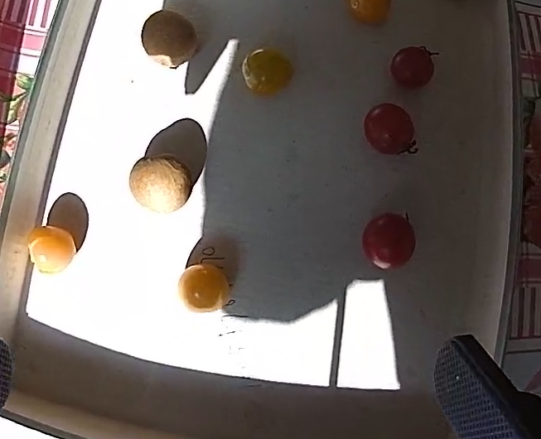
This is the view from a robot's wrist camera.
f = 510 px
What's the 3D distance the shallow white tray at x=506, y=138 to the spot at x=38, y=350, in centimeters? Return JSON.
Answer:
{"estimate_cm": 23.0}
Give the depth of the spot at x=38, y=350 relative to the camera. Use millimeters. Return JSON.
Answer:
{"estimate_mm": 211}
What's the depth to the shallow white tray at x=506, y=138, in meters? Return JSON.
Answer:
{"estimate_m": 0.206}
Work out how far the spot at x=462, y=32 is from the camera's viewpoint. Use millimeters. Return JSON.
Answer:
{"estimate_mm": 238}
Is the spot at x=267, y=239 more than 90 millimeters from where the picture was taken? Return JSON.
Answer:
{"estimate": true}
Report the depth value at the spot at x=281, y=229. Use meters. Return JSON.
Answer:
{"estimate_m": 0.221}
